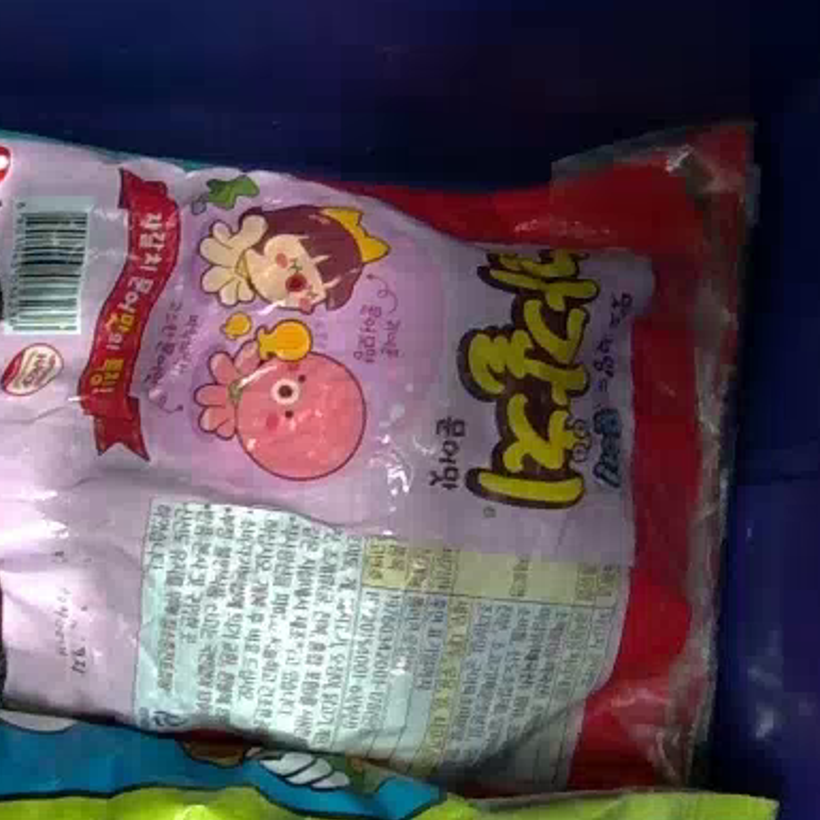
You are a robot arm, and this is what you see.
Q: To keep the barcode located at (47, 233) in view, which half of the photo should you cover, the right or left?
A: right
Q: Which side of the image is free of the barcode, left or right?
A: right
